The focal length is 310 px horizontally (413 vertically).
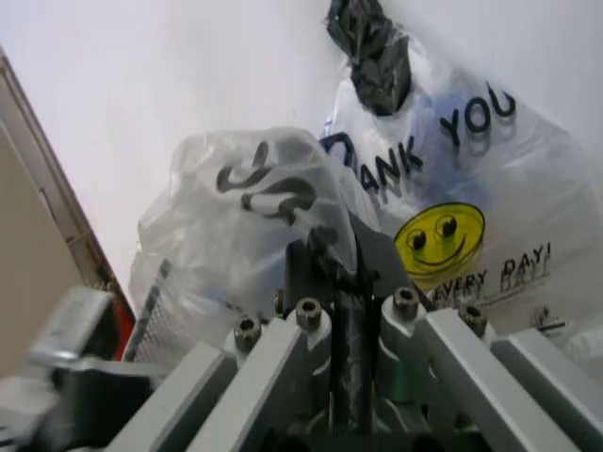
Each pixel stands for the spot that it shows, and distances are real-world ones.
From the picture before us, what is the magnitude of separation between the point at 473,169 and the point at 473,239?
0.198ft

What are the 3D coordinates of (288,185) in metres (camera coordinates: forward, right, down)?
(0.115, -0.004, -0.012)

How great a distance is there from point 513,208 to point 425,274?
0.11 meters

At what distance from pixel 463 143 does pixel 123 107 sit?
0.59 metres

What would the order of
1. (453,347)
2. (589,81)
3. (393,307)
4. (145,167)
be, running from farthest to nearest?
(145,167) > (589,81) > (393,307) > (453,347)

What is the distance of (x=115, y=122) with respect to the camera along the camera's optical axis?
0.62 metres

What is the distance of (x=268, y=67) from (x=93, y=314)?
13.61 inches

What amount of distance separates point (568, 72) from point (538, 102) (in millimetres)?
30

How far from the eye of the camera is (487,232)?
34.6cm

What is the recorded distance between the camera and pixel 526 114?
32.6cm

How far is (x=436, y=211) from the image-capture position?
1.179ft

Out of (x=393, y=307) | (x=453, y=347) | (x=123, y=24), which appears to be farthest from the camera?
(x=123, y=24)

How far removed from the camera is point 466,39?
333 mm

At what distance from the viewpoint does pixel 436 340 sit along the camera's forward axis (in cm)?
7.5

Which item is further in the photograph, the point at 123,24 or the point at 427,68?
the point at 123,24

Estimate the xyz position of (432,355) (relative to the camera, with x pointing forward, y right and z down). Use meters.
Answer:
(0.077, 0.034, 0.024)

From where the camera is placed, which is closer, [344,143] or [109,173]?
[344,143]

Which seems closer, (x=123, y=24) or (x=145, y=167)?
(x=123, y=24)

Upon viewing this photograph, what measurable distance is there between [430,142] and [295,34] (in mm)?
207

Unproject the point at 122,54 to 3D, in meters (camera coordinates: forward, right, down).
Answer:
(0.556, -0.325, -0.241)

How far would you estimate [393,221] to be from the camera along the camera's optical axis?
383 mm

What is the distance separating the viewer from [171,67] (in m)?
0.52

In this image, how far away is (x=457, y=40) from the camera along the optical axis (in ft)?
1.10
